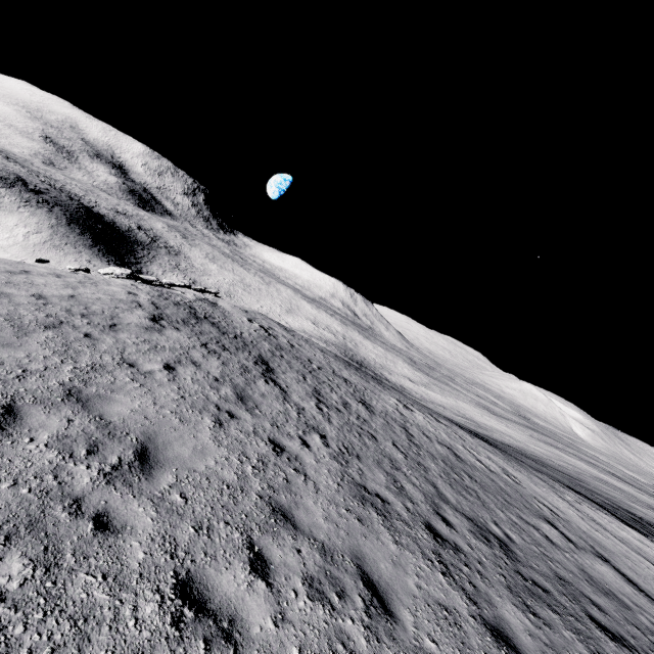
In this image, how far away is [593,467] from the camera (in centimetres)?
5578

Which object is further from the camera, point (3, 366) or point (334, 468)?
point (334, 468)

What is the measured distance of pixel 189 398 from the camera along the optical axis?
25.4 feet

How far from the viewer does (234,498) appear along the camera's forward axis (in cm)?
536

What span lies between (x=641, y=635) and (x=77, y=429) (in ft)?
42.8

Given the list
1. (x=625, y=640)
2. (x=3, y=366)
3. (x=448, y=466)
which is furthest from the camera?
(x=448, y=466)

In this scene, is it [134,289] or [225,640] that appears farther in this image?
[134,289]

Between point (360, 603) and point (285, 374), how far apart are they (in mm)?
9468

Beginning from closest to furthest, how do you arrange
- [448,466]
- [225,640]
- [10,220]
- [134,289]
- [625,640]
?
[225,640] < [625,640] < [448,466] < [134,289] < [10,220]

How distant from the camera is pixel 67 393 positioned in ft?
18.9

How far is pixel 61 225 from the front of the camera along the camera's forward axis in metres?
63.8

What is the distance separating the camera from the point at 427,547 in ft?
22.4

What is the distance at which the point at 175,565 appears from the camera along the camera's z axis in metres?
3.84

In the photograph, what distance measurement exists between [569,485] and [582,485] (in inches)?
379

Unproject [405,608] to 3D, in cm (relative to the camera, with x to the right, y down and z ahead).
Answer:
(119, 427, 496)

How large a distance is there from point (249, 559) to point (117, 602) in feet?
5.37

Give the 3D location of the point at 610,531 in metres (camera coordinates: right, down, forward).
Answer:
(13.90, 10.04, 16.03)

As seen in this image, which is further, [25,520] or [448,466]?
[448,466]

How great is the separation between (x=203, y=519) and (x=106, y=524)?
1.22 m

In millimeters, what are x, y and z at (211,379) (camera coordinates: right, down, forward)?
(-3325, 1509, 9375)

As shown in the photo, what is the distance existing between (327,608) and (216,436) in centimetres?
366

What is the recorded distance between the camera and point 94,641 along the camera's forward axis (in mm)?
2859

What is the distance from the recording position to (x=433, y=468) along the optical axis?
11750 millimetres
